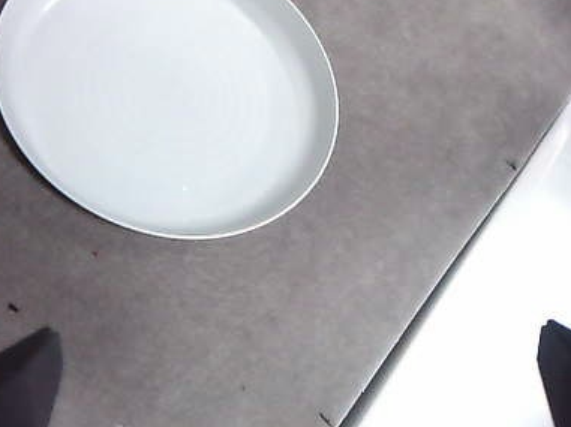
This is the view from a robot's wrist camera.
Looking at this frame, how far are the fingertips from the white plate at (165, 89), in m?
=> 0.282
